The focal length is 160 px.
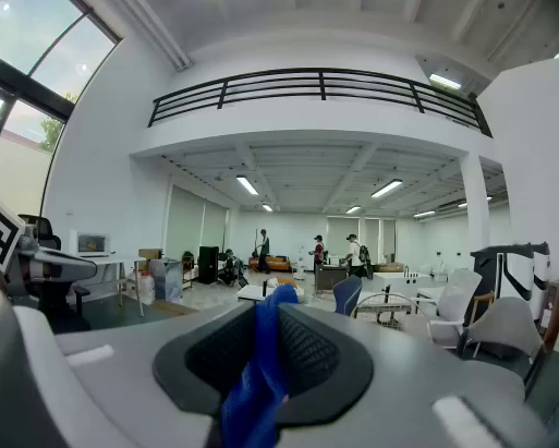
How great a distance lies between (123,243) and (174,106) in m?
2.661

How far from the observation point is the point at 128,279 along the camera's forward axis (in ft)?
5.201

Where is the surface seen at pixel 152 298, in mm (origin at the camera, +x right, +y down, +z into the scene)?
(-2078, 1235, 2145)

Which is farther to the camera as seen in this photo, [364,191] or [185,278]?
[364,191]

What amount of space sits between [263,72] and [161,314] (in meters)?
3.865

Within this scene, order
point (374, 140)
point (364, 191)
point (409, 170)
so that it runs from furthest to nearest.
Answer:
point (364, 191)
point (409, 170)
point (374, 140)

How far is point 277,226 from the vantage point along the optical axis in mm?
6081

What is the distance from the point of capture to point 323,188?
452.6cm

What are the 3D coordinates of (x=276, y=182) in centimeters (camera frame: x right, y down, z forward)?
(-8.1, -110.8, 433.7)

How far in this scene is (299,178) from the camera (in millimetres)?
3927

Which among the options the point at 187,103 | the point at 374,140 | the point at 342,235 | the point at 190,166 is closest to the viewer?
the point at 374,140

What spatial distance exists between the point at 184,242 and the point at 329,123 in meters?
4.292

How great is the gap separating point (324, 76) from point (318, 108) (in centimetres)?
88.0

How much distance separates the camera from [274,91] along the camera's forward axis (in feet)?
6.714

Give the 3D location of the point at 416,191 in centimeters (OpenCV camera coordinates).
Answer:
(353.9, -82.7, 357.3)

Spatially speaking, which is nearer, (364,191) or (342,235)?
(364,191)

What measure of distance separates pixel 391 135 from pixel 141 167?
4051 mm

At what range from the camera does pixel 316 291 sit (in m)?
4.192

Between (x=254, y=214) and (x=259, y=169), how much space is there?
3.113 meters

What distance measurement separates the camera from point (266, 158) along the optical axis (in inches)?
118.04

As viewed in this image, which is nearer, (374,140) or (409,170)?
(374,140)

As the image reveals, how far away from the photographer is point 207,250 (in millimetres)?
4370

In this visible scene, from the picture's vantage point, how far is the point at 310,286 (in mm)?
4804
